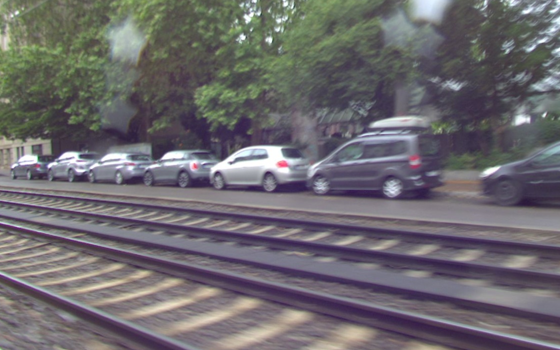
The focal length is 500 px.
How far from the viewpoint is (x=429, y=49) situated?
55.0 ft

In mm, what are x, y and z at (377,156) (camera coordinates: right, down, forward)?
(2612, -483, 13172)

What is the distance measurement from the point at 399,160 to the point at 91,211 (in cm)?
797

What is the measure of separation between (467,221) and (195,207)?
5.92 m

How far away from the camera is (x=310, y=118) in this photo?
913 inches

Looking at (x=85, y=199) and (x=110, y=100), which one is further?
(x=110, y=100)

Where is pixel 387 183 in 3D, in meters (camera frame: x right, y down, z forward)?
(2.84, 0.22, 12.90)

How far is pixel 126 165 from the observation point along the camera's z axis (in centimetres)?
2264

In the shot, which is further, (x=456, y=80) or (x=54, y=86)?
(x=54, y=86)

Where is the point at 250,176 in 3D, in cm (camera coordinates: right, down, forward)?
(-96, 4, 1666)

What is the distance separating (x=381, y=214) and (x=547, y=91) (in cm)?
1054

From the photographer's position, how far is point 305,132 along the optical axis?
75.9 feet

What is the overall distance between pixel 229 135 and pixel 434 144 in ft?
59.0

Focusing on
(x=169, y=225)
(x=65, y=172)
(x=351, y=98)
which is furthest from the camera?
(x=65, y=172)

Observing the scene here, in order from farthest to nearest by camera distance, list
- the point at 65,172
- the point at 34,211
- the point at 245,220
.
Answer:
the point at 65,172 > the point at 34,211 > the point at 245,220

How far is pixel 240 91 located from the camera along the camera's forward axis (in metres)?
21.5

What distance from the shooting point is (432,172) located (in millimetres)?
12751

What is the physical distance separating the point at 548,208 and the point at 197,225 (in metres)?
7.10

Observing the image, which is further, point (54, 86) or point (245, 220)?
point (54, 86)

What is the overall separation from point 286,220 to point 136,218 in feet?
13.3

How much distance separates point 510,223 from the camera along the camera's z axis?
26.3 feet

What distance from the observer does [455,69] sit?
16779 mm

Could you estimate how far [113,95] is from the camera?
27648 mm
